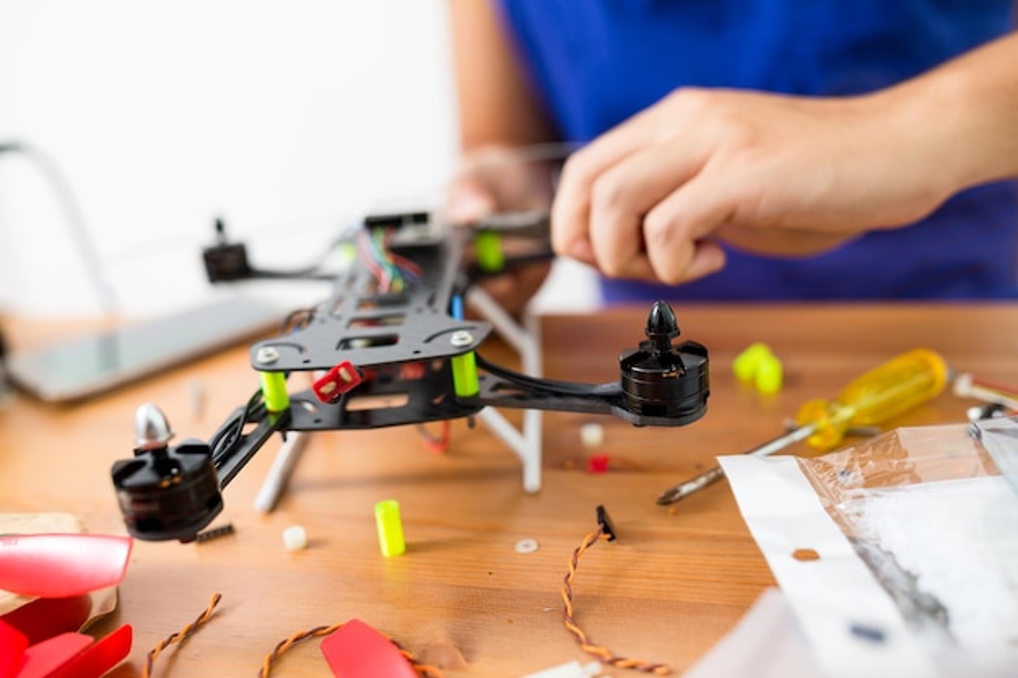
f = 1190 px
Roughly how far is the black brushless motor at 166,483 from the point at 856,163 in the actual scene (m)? 0.268 m
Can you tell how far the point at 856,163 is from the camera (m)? 0.434 m
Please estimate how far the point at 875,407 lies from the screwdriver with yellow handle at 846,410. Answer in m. 0.013 m
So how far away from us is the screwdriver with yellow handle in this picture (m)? 0.433 m
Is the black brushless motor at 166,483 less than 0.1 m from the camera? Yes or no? no
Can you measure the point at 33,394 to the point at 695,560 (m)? 0.337 m
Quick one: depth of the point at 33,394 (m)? 0.551 m
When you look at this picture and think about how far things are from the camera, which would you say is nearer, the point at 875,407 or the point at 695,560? the point at 695,560
